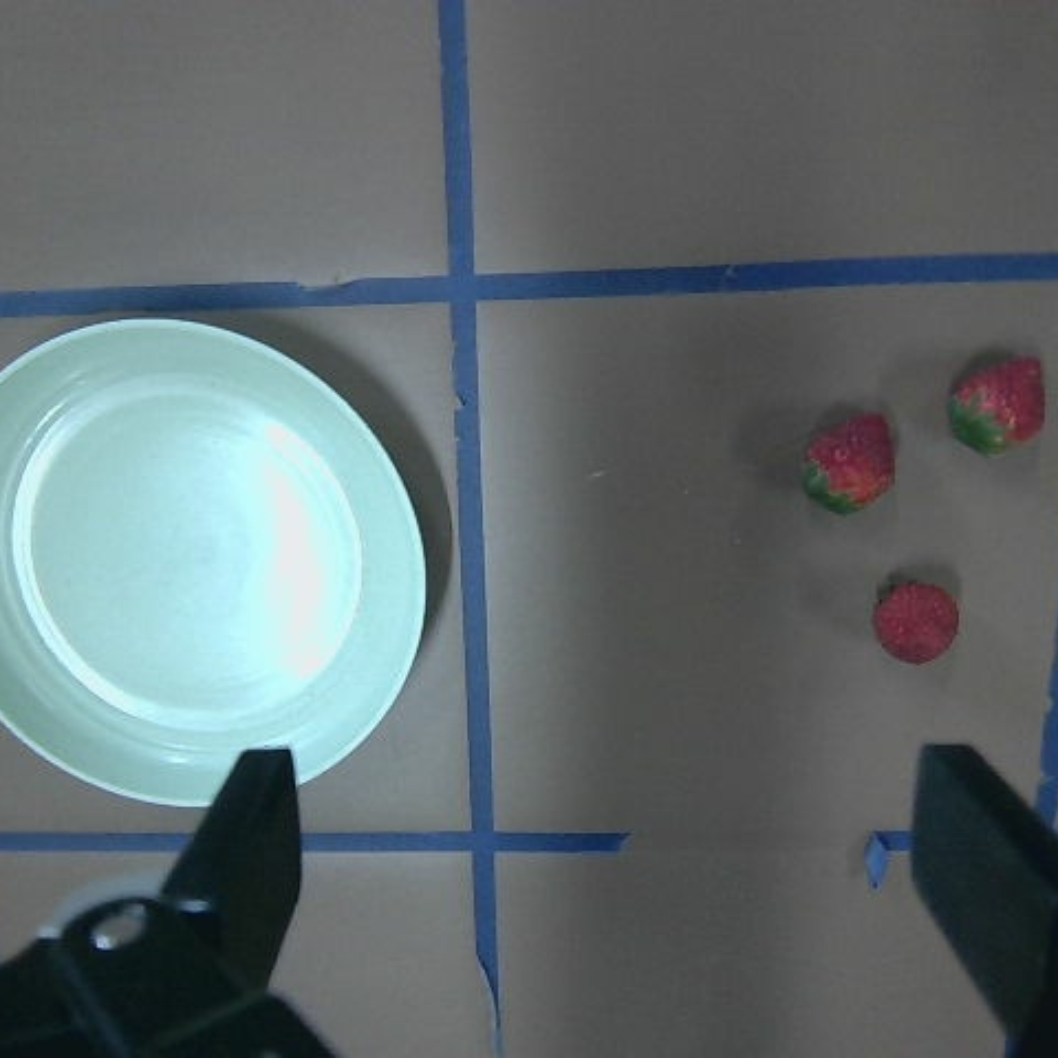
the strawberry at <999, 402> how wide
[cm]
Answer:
3.3 cm wide.
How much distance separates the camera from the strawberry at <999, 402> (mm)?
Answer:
Depth: 363 mm.
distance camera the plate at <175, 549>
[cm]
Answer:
Roughly 41.6 cm.
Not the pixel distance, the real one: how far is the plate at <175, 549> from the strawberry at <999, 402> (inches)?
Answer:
I'd say 12.5 in.
